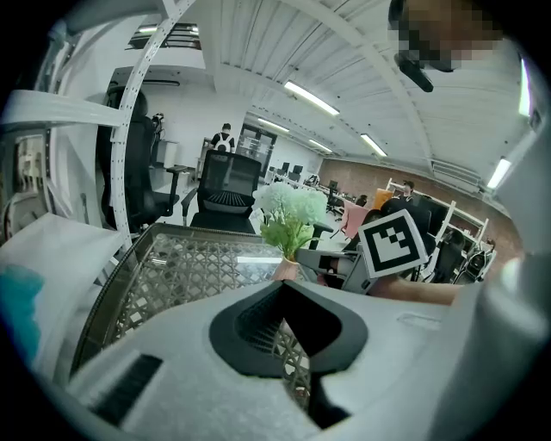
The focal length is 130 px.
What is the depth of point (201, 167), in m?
3.246
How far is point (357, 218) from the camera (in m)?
1.886
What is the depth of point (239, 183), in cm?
105.7
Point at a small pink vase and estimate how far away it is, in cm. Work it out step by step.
Position in the image: (287, 270)
Endpoints: (275, 268), (297, 268)
Apparent span = 297 - 275 = 22 px
True span ≈ 4.9 cm
Depth = focal length * true span / apparent span = 130 * 4.9 / 22 = 29.0 cm
